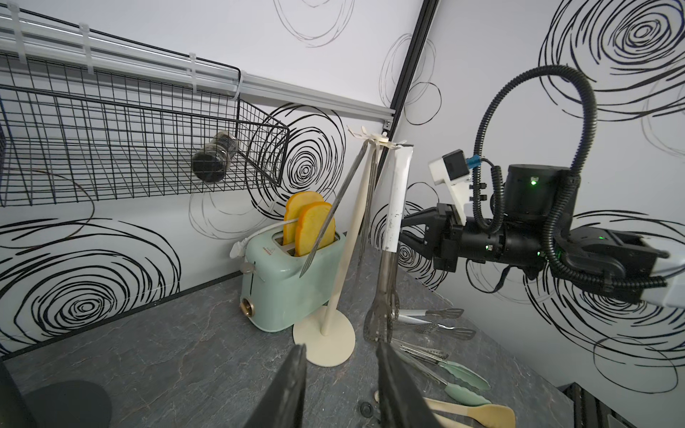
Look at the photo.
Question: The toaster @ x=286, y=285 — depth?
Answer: 43.8 cm

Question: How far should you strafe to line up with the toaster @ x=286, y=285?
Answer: left 9.8 cm

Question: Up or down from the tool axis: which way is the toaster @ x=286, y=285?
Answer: down

